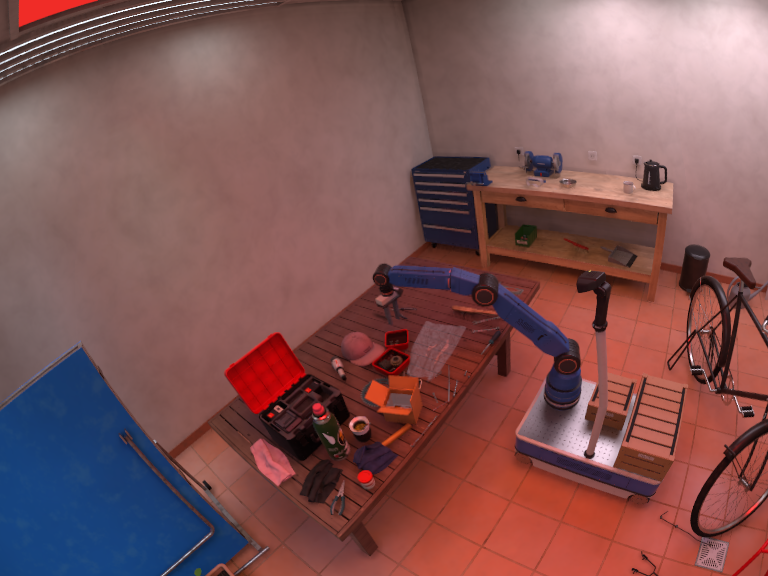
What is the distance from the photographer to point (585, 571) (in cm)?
135.1

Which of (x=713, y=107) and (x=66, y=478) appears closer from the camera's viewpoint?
(x=66, y=478)

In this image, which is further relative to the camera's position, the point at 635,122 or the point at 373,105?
the point at 373,105

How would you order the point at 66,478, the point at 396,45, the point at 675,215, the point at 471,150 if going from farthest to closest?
the point at 471,150 > the point at 396,45 > the point at 675,215 > the point at 66,478

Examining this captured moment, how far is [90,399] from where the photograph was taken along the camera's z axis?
127.2 cm

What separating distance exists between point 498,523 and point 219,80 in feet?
10.325

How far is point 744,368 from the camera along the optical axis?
1938mm

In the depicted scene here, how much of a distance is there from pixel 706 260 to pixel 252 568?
156.74 inches

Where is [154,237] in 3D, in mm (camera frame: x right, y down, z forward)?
(-1435, -316, 2160)

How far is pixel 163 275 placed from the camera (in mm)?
2255

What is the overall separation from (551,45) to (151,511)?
13.965 ft

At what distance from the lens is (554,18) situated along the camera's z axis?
2.571 m

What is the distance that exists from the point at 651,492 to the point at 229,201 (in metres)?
3.061

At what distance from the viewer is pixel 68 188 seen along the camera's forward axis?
5.468ft

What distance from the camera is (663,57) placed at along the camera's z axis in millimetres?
2177

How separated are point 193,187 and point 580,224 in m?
3.397

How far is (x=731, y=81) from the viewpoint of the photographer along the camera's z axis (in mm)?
1884

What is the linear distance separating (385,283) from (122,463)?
1.496 m

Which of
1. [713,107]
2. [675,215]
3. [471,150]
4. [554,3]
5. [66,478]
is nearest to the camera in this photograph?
[66,478]

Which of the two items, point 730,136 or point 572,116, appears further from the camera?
point 572,116

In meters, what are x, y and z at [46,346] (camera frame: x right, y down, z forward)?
(-1.983, 0.344, 1.696)

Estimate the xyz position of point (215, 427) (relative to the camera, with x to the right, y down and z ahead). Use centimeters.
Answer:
(-83.0, 68.8, 173.5)

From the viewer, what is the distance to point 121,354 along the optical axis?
2098 millimetres
